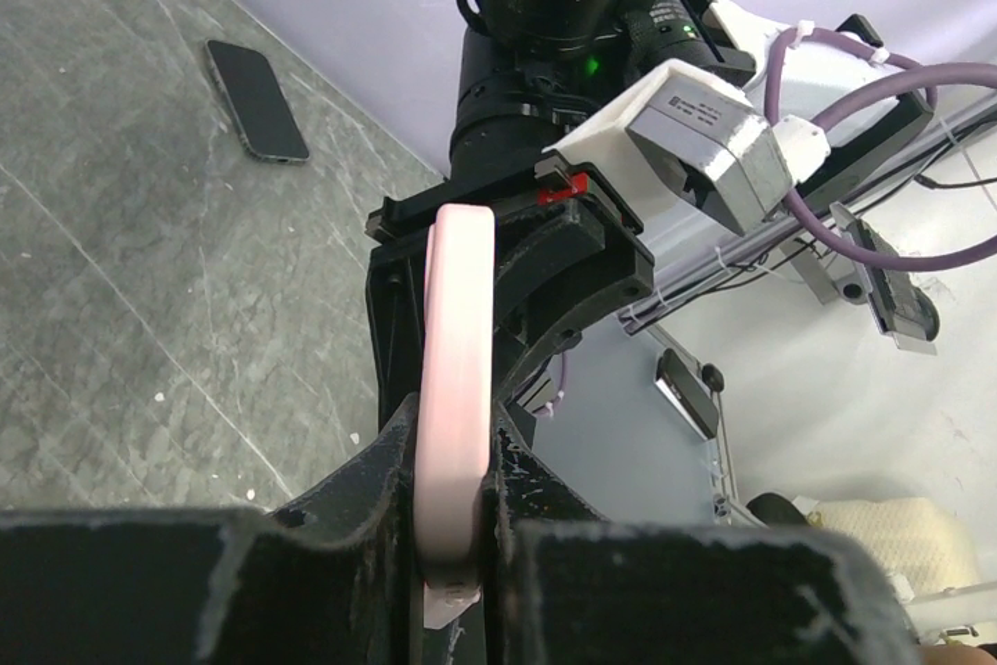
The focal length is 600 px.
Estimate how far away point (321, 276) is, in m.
0.584
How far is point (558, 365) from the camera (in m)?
0.790
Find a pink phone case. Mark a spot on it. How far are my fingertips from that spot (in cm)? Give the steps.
Where the fingertips would meet: pixel (461, 406), depth ≈ 14.9 cm
Pink phone case: pixel (452, 453), depth ≈ 9.5 cm
Ahead = object depth - fingertip depth = 9.5 - 14.9 = -5.4 cm
Right of the fingertips ≈ 0.1 cm
Down from the fingertips ≈ 0.1 cm
Distance = √(ahead² + right² + down²) = √((-5.4)² + 0.1² + 0.1²) = 5.4 cm
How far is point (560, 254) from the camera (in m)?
0.211
